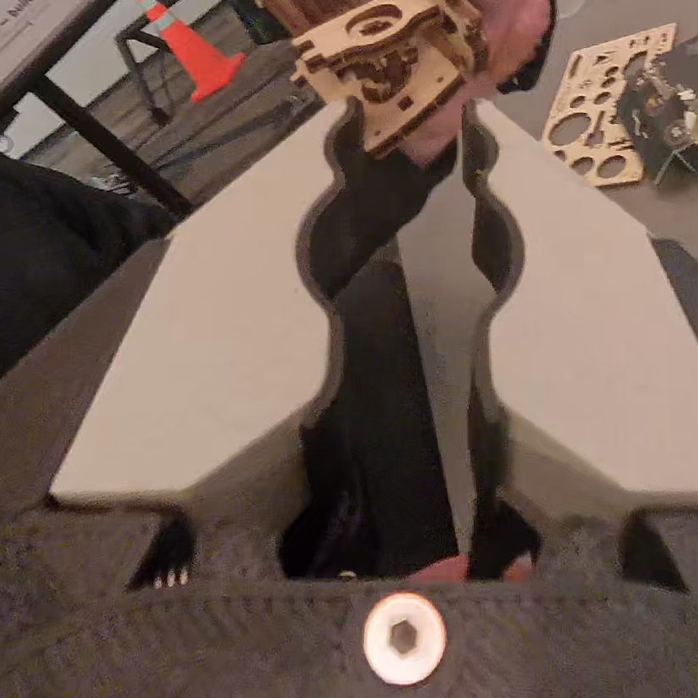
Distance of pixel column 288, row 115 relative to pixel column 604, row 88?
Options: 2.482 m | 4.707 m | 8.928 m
2.482 m

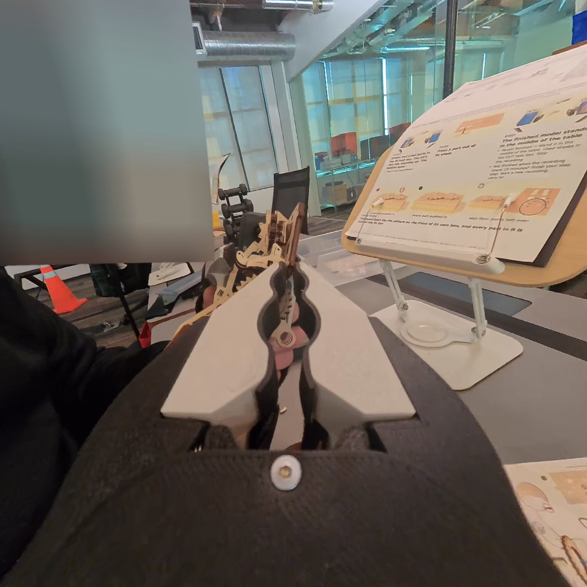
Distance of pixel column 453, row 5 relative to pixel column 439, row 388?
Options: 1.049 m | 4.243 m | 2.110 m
2.110 m

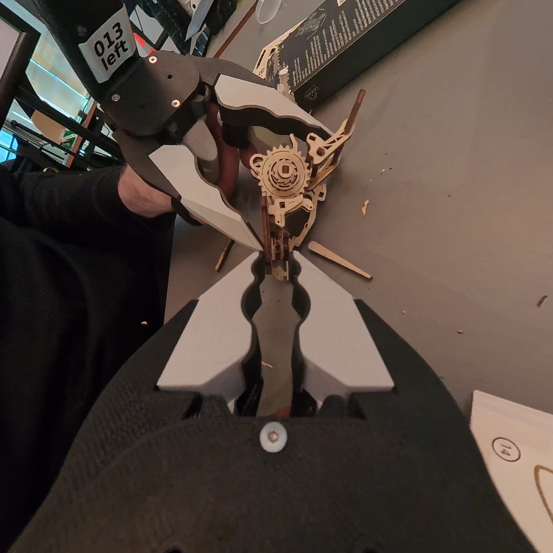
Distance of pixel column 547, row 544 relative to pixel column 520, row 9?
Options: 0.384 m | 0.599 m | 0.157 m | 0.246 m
0.246 m

